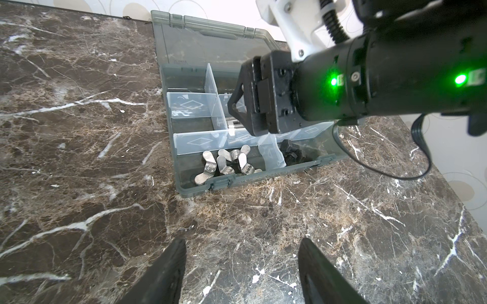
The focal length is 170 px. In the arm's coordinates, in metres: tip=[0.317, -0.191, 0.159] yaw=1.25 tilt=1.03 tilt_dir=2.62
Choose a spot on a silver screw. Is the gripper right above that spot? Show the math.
Silver screw: pixel (355, 75)
Where the gripper would land: (204, 253)
Offset right in the image ≈ 0.063 m
Offset up in the image ≈ 0.095 m
Image right, in the arm's axes = (cos(yaw), sin(yaw)) = (cos(1.25), sin(1.25)) = (0.315, 0.949)
Image up, in the arm's axes = (-sin(yaw), cos(yaw)) = (-0.949, 0.315)
Move = offset right × image right + offset up × image up = 0.063 × (0.315, 0.949) + 0.095 × (-0.949, 0.315) = (-0.070, 0.090) m
Target = tip + move = (0.317, -0.191) + (-0.070, 0.090) = (0.247, -0.101) m
Length of the move = √((-0.070)² + 0.090²) = 0.114 m
Lined up (within 0.02 m)? 0.114 ≥ 0.02, so no
